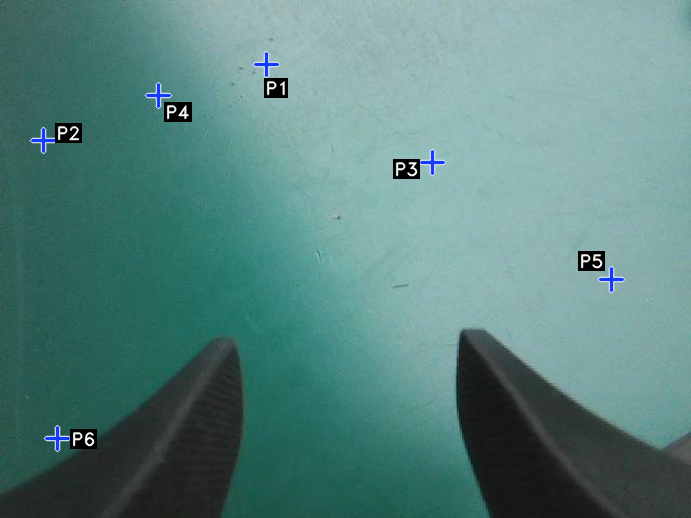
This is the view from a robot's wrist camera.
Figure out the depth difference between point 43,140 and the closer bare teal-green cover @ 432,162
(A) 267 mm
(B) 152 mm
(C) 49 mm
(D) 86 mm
(C) 49 mm
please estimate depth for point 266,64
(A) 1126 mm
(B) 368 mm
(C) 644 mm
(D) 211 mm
(B) 368 mm
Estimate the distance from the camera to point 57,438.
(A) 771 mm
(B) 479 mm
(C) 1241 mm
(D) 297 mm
(D) 297 mm
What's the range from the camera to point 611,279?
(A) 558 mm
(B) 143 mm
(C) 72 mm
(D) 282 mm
(D) 282 mm
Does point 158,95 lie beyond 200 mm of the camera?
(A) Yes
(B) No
(A) Yes
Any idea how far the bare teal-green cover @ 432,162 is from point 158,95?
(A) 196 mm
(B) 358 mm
(A) 196 mm
